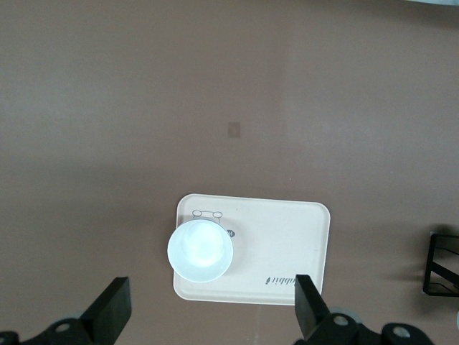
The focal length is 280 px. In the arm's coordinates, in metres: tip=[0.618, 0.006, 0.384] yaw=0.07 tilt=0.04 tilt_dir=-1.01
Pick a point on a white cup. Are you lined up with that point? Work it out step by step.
White cup: at (199, 247)
Spot straight below the gripper: (222, 182)
Error right in the image: about -0.048 m
Error up in the image: about -0.125 m
Image right, in the arm's axes = (cos(yaw), sin(yaw)) = (cos(0.07), sin(0.07)) = (0.998, 0.070)
Image up, in the arm's axes = (-sin(yaw), cos(yaw)) = (-0.070, 0.998)
Move = error right * image right + error up * image up = -0.048 * (0.998, 0.070) + (-0.125) * (-0.070, 0.998) = (-0.039, -0.128) m
Goal = tip + move = (0.618, 0.006) + (-0.039, -0.128) = (0.579, -0.122) m
Length of the move = sqrt((-0.039)^2 + (-0.128)^2) = 0.134 m
Lined up (within 0.02 m)? 0.134 >= 0.02, so no
